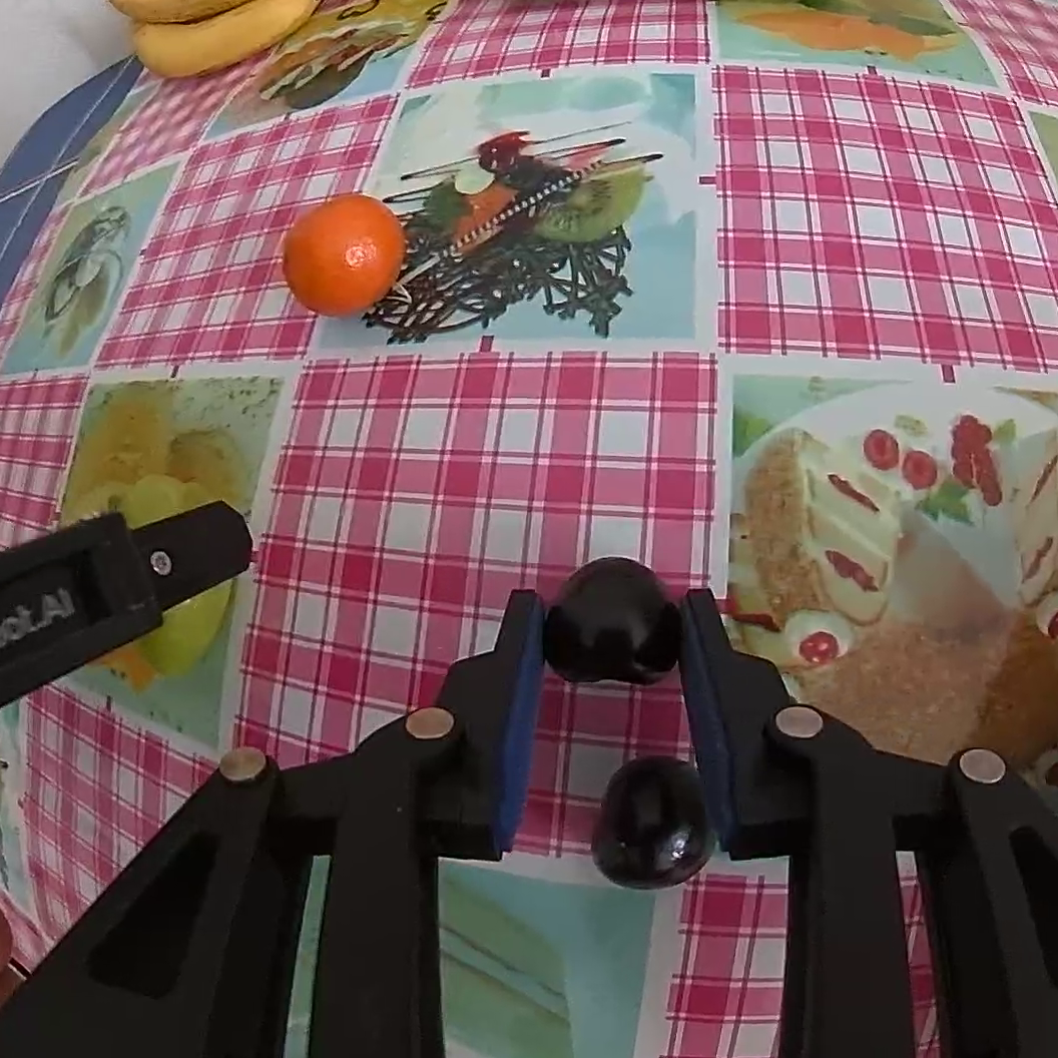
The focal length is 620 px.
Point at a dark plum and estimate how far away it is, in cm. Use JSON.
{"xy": [608, 629], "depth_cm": 11.1}
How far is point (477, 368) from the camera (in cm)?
16.0
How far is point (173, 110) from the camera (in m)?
0.261
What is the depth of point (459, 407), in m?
0.157
